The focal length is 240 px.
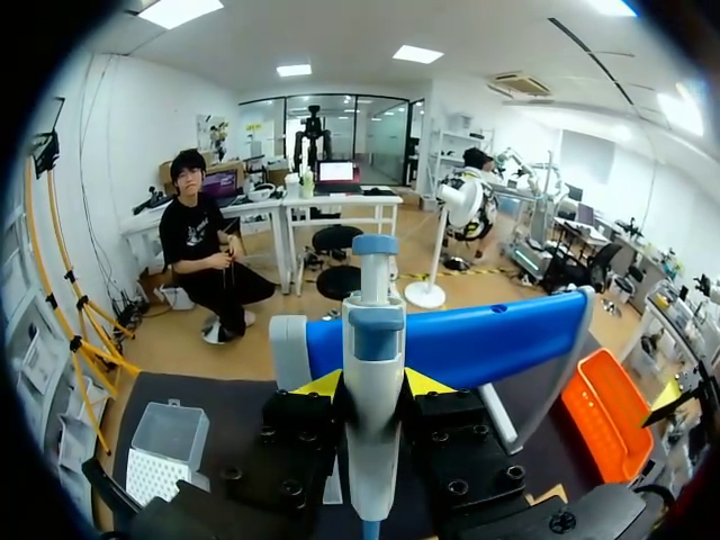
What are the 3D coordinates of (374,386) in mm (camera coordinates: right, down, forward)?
(1, 39, 83)

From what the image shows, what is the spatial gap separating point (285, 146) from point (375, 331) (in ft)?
18.795

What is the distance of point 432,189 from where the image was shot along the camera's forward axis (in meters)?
4.148

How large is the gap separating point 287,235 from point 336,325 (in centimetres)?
163.5

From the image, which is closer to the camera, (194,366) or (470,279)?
(194,366)

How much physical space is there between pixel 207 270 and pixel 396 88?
5.487 metres

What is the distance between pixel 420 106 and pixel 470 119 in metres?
1.329

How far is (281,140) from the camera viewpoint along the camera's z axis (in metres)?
4.395

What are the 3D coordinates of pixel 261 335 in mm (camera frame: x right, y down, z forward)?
(-721, 355, 1433)

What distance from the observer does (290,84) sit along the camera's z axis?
3.662 m

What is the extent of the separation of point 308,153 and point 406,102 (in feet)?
12.007

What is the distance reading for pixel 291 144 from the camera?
4.539m

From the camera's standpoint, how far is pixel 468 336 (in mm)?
150

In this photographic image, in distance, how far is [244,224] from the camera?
2.777 meters

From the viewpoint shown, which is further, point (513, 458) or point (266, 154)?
point (266, 154)

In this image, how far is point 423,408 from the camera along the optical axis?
69 mm

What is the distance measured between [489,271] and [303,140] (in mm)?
2598

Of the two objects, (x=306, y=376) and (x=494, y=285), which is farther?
(x=494, y=285)

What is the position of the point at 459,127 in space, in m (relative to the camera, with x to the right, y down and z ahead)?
(1.646, -2.874, 3.548)

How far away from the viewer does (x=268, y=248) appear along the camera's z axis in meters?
2.482

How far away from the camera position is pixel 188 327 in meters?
1.398

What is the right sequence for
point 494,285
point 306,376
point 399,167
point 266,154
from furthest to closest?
point 399,167, point 266,154, point 494,285, point 306,376

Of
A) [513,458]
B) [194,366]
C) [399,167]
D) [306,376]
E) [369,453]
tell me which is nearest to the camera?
[369,453]
